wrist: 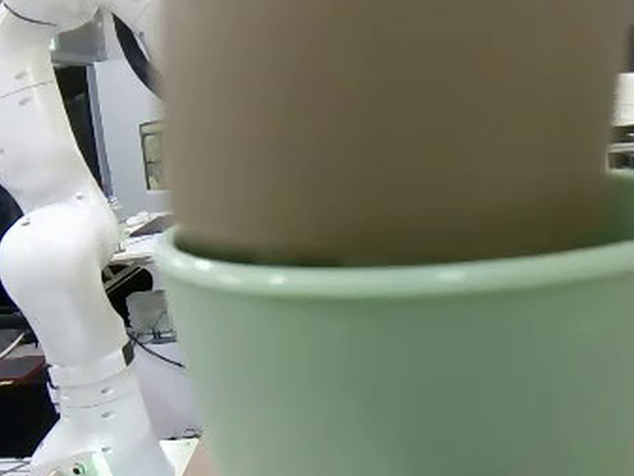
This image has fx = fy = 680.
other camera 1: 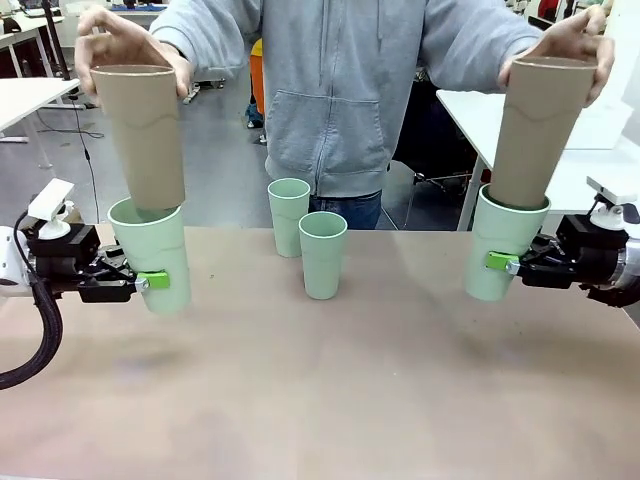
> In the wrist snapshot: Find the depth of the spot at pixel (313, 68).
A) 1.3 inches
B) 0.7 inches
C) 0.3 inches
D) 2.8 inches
D
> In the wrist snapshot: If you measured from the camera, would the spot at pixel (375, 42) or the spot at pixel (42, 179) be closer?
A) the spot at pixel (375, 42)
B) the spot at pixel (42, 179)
A
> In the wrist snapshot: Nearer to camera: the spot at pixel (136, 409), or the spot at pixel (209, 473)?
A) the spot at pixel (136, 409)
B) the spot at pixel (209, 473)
B
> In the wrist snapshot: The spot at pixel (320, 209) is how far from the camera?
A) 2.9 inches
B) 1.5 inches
A
